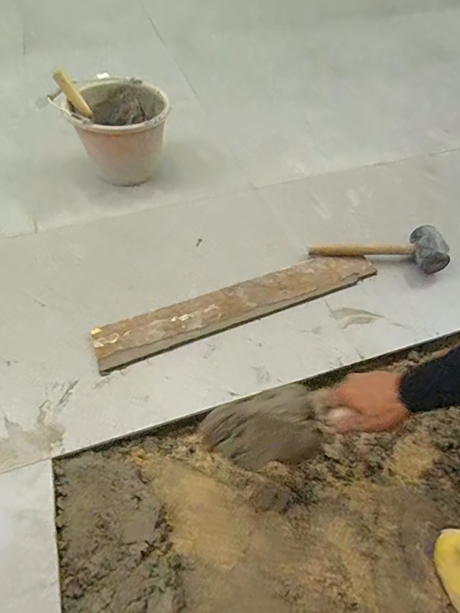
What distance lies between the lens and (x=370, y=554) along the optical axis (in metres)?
0.629

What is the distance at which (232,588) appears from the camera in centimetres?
60.1

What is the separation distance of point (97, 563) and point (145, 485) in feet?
0.411

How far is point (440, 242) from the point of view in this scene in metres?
0.923

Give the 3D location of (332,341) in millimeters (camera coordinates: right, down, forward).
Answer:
(209, 71, 830)

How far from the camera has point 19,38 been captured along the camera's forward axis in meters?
1.788

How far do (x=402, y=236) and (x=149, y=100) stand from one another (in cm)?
79.3

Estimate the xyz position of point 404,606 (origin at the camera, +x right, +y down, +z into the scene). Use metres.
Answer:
(0.251, 0.434, 0.586)

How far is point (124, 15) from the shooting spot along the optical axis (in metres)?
1.826

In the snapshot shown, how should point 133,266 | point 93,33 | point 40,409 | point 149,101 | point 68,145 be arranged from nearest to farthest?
1. point 40,409
2. point 133,266
3. point 149,101
4. point 68,145
5. point 93,33

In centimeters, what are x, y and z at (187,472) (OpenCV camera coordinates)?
(-7.3, 28.5, 69.7)

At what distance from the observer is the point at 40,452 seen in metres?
0.685

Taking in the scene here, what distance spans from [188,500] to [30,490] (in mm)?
253

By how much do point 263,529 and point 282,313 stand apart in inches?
15.93

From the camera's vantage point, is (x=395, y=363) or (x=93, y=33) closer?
(x=395, y=363)

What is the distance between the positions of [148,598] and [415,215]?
1.036m

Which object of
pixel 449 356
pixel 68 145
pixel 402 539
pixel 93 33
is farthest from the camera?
pixel 93 33

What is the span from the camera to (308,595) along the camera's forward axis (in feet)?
1.946

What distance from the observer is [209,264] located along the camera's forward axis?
3.308ft

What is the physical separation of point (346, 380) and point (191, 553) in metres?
0.417

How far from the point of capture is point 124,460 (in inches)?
27.45

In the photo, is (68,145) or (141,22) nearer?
(68,145)

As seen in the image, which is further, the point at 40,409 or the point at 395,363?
the point at 395,363
